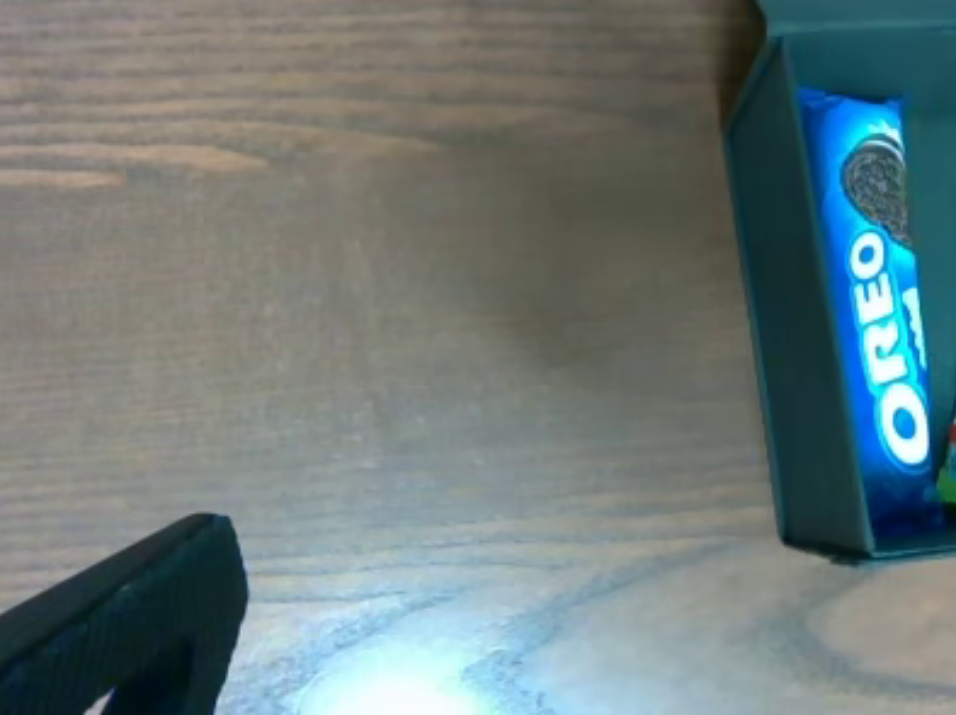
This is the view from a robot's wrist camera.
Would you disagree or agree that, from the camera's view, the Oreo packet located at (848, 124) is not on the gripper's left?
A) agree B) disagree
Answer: A)
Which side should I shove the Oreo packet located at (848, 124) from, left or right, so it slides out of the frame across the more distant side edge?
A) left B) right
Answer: B)
